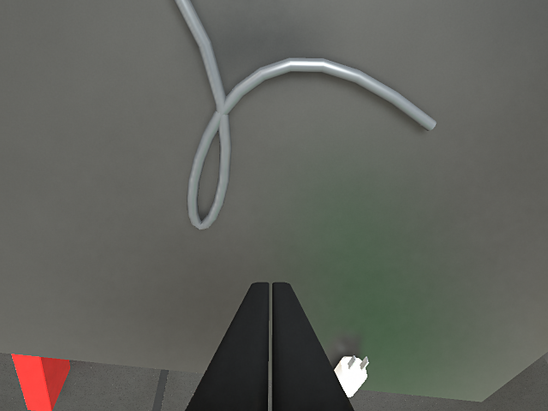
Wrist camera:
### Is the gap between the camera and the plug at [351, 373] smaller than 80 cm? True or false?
True.

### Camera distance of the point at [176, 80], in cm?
19.1 cm.

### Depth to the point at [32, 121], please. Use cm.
20.1 cm.

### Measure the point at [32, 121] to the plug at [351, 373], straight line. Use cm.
32.6 cm.

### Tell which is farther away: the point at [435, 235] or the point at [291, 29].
The point at [435, 235].

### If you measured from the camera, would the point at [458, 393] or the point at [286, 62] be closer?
The point at [286, 62].

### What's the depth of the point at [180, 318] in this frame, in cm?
31.6 cm.

